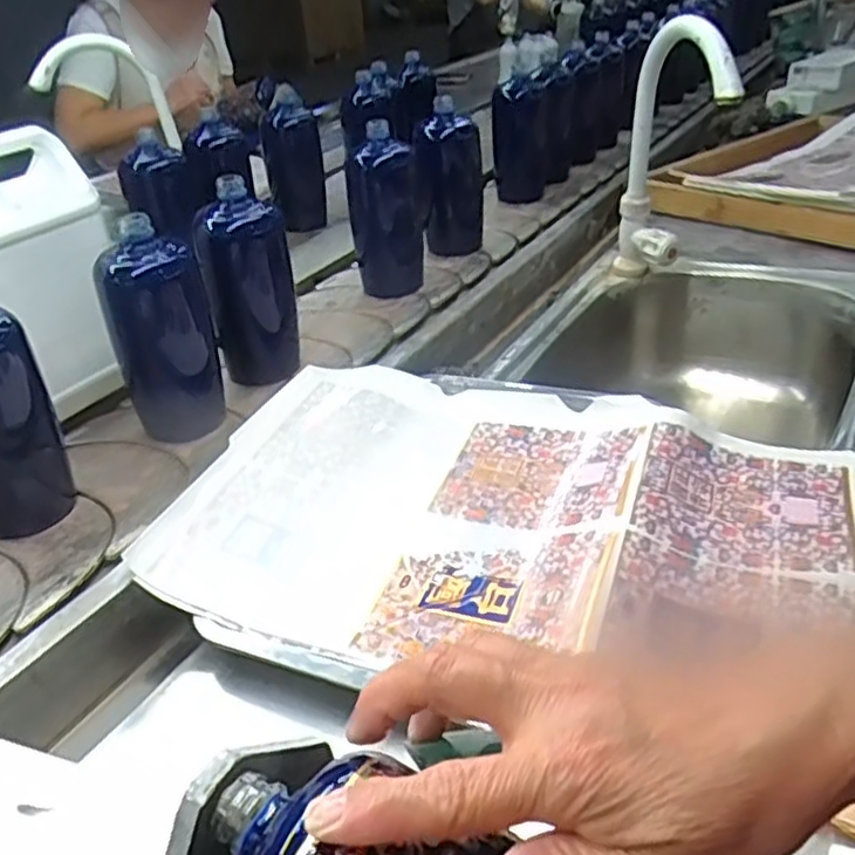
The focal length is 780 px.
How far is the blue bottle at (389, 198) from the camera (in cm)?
91.8
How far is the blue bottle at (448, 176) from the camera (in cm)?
99.5
